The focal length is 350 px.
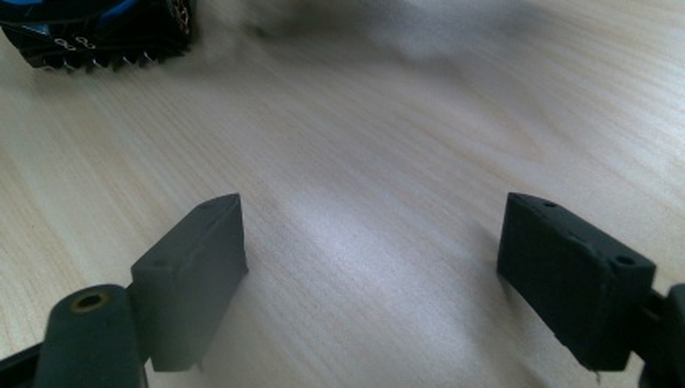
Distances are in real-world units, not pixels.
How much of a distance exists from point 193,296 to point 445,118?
10.5 centimetres

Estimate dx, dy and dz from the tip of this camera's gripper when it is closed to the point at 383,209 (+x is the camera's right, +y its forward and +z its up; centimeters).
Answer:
(0.5, 0.2, 0.1)

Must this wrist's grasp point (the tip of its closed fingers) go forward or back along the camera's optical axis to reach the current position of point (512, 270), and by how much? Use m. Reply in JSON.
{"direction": "back", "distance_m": 0.026}

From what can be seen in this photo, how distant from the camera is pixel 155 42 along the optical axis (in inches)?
5.42

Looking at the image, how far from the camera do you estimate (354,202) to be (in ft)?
0.377

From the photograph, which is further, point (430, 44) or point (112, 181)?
point (430, 44)

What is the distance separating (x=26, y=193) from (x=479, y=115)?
162 millimetres

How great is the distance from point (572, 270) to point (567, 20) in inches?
5.77

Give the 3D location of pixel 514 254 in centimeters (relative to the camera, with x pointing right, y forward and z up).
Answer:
(4.1, 8.4, -1.5)

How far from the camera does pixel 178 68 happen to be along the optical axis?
147 mm

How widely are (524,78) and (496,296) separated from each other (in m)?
0.092

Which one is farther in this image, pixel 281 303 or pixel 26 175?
pixel 26 175

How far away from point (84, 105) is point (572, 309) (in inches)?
6.72

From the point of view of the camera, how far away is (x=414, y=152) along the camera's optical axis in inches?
4.91

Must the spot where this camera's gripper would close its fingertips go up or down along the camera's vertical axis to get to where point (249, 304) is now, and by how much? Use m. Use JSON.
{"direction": "down", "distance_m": 0.025}

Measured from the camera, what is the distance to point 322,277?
0.338 ft

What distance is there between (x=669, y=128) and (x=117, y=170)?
20.1 centimetres

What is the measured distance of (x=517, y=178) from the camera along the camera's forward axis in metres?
0.119

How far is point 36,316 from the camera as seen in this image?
0.323ft

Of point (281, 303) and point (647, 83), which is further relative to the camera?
point (647, 83)

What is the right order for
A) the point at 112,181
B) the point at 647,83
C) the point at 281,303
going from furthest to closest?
the point at 647,83 → the point at 112,181 → the point at 281,303

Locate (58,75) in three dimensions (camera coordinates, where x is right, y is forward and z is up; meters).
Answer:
(-0.118, 0.145, 0.049)

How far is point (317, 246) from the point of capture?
10.8cm

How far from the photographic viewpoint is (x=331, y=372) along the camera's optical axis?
91 millimetres

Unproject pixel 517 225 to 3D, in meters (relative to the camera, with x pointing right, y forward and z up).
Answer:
(0.041, 0.082, -0.008)

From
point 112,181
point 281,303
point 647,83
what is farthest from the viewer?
point 647,83

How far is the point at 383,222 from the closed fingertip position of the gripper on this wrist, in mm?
5
